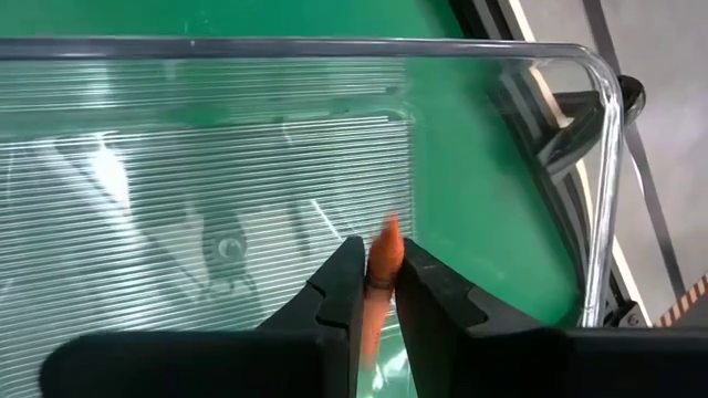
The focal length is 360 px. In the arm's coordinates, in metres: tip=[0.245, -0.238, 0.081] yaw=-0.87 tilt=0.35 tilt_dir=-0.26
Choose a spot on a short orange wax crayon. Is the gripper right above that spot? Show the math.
Short orange wax crayon: at (381, 265)
Going straight down, the gripper lands at: (324, 205)
Offset right in the image ≈ -0.007 m (measured in the arm's xy plane; from this camera angle, the point appears right of the landing spot)
Offset up in the image ≈ 0.002 m
Image right, in the arm's axes = (cos(yaw), sin(yaw)) = (cos(-0.87), sin(-0.87)) = (0.645, -0.764)
Image up, in the arm's axes = (-sin(yaw), cos(yaw)) = (0.764, 0.645)
Move = offset right × image right + offset up × image up = -0.007 × (0.645, -0.764) + 0.002 × (0.764, 0.645) = (-0.003, 0.007) m
Goal = tip + move = (0.245, -0.238) + (-0.003, 0.007) = (0.242, -0.231) m
Distance to move = √((-0.003)² + 0.007²) = 0.008 m
Lined up (within 0.02 m)? 0.008 < 0.02, so yes
